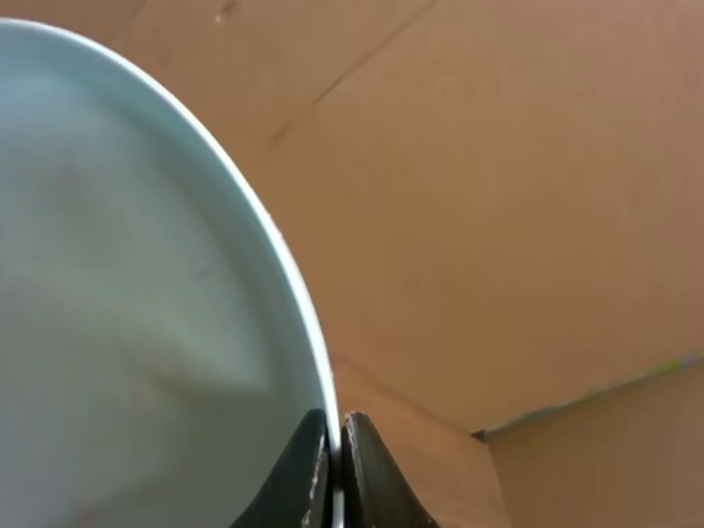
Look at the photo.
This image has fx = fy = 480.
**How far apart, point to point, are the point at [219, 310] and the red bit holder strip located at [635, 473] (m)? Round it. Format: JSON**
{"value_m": null}

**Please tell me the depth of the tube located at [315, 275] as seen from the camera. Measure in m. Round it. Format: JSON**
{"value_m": null}

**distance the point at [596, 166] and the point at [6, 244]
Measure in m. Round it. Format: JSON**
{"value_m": 0.52}

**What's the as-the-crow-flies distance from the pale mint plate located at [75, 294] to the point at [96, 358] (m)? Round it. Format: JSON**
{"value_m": 0.02}

